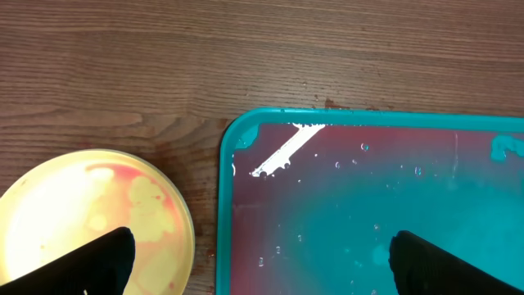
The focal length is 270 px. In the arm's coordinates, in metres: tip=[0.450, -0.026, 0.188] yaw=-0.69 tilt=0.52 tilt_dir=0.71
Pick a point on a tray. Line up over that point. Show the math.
Tray: pixel (369, 204)
Going straight down, the gripper lands at: (244, 188)
Offset right in the image ~ 0.142 m
Offset up in the image ~ -0.018 m
Image right, in the arm's axes = (cos(yaw), sin(yaw)) = (cos(-0.69), sin(-0.69)) = (0.771, -0.637)
Image up, in the arm's axes = (-sin(yaw), cos(yaw)) = (0.637, 0.771)
Move = offset right * image right + offset up * image up = 0.142 * (0.771, -0.637) + (-0.018) * (0.637, 0.771) = (0.098, -0.104) m
Target = tip + move = (0.450, -0.026) + (0.098, -0.104) = (0.548, -0.130) m
Distance to move = sqrt(0.098**2 + (-0.104)**2) = 0.143 m
Lined up before the move (within 0.02 m)? 0.143 >= 0.02, so no
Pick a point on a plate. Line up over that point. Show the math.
Plate: pixel (90, 217)
Going straight down, the gripper lands at: (244, 188)
Offset right in the image ~ -0.157 m
Offset up in the image ~ -0.031 m
Image right, in the arm's axes = (cos(yaw), sin(yaw)) = (cos(-0.69), sin(-0.69)) = (0.771, -0.637)
Image up, in the arm's axes = (-sin(yaw), cos(yaw)) = (0.637, 0.771)
Move = offset right * image right + offset up * image up = -0.157 * (0.771, -0.637) + (-0.031) * (0.637, 0.771) = (-0.141, 0.076) m
Target = tip + move = (0.450, -0.026) + (-0.141, 0.076) = (0.309, 0.050) m
Distance to move = sqrt((-0.141)**2 + 0.076**2) = 0.160 m
Lined up before the move (within 0.02 m)? 0.160 >= 0.02, so no
